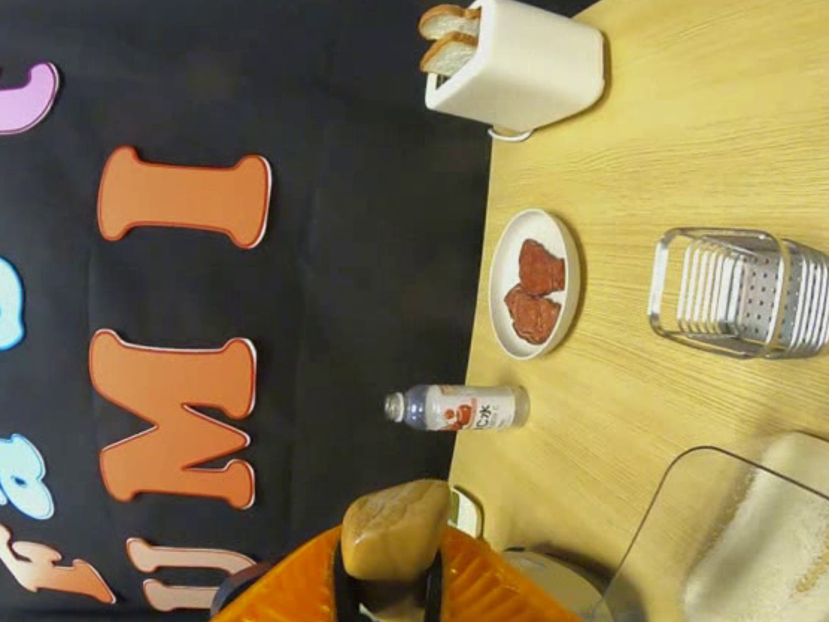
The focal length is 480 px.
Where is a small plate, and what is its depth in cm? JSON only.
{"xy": [567, 288], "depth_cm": 49.4}
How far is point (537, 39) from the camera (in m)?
0.39
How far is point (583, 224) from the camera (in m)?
0.50
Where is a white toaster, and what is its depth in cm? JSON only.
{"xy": [521, 66], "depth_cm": 39.4}
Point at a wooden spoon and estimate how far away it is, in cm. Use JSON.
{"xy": [395, 530], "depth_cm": 10.8}
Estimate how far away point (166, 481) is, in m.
0.76
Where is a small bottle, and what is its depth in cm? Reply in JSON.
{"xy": [458, 409], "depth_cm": 57.7}
